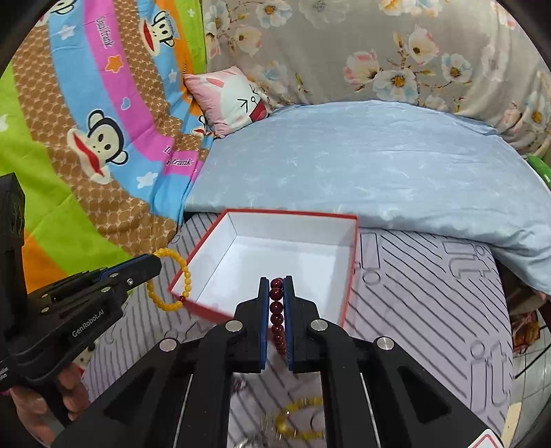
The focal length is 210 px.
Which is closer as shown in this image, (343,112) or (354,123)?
(354,123)

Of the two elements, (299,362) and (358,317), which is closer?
(299,362)

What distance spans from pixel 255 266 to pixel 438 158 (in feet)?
1.800

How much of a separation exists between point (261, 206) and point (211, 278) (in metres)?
0.164

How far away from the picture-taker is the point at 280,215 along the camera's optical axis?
1.120ft

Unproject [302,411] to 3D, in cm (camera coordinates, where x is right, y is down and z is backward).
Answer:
(2.9, 19.9, -17.3)

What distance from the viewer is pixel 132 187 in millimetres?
461

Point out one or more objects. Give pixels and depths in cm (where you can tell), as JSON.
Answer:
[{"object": "grey striped sheet", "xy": [430, 293], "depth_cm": 23.5}, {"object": "yellow bracelet", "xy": [168, 279]}, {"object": "dark red bead bracelet", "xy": [277, 317]}]

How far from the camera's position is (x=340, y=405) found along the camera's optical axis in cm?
4.3

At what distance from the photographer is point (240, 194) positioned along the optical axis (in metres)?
0.454

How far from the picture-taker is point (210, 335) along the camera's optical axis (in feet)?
0.240

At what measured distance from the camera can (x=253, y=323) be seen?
0.279 feet

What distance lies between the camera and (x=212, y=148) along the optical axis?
0.748 m

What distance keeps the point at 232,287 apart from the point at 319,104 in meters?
0.972

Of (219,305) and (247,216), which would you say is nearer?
(219,305)

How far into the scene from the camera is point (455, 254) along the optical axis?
0.863ft

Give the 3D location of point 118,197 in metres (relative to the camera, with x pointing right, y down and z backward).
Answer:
(-0.383, -0.083, -0.410)

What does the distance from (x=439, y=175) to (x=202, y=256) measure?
1.739 feet
